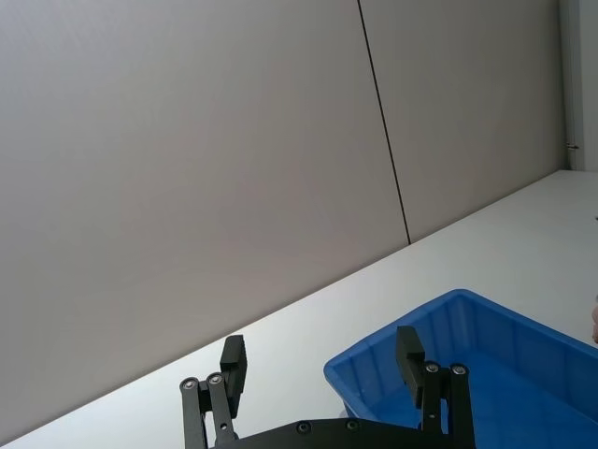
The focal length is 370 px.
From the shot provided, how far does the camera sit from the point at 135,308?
499 millimetres

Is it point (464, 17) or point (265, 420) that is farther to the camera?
point (464, 17)

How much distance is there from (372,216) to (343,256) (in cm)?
8.5

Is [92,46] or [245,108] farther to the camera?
[245,108]

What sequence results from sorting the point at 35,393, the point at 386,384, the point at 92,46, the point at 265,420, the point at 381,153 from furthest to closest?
the point at 381,153 → the point at 35,393 → the point at 92,46 → the point at 265,420 → the point at 386,384

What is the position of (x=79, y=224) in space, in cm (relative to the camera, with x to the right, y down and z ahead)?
(-27.4, 0.8, 45.4)

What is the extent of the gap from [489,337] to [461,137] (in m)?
0.423

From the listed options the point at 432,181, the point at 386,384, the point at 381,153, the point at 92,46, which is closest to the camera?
the point at 386,384

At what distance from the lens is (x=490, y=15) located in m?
0.641

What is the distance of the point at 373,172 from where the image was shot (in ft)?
2.027

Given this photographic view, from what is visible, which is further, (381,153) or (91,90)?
(381,153)

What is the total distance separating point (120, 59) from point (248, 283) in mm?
345

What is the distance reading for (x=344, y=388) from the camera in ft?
0.985

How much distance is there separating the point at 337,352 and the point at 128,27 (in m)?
0.472

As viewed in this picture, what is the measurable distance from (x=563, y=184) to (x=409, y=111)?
1.178ft

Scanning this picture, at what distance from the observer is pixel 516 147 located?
72.7cm

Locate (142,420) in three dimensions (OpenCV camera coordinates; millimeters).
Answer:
(-187, 238, 431)

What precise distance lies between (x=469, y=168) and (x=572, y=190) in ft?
0.631

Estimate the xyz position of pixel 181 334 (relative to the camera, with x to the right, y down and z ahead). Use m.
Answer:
(-0.172, 0.167, 0.531)

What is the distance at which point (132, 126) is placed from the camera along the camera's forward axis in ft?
1.516

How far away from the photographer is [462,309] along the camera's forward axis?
38.1 cm

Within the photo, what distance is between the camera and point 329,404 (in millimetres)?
385

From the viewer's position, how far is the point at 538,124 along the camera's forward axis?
73.6 centimetres
